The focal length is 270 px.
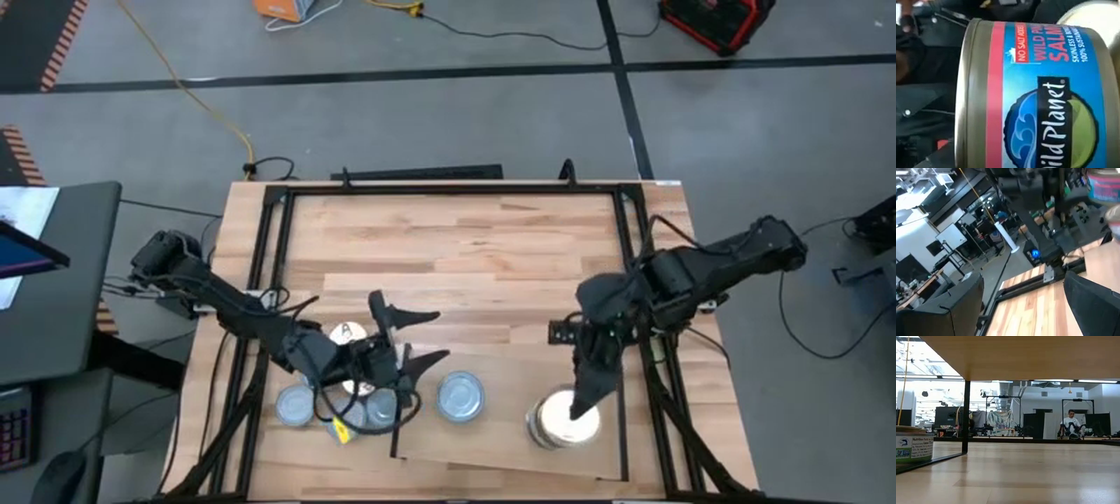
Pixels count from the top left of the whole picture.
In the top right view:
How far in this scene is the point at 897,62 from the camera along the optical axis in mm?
615

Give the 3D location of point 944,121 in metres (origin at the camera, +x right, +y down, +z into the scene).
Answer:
(-0.154, 0.090, 0.644)

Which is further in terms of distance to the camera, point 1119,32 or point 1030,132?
point 1119,32

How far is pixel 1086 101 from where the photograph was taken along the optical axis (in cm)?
7.1

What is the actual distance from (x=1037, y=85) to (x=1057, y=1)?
57.8cm

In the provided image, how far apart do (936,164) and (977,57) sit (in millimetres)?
31

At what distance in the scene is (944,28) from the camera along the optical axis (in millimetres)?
642

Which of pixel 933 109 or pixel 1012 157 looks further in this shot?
pixel 933 109

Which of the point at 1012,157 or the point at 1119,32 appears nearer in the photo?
the point at 1012,157

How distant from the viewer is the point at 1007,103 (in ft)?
0.227

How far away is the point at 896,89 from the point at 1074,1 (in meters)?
0.448

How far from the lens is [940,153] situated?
3.14 inches

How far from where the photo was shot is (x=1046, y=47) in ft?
0.263

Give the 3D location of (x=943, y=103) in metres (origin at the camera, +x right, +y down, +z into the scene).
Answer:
(-0.155, 0.048, 0.642)

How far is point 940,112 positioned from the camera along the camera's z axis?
644mm

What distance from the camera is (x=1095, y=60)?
7.9cm

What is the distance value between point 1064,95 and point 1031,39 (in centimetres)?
2.2
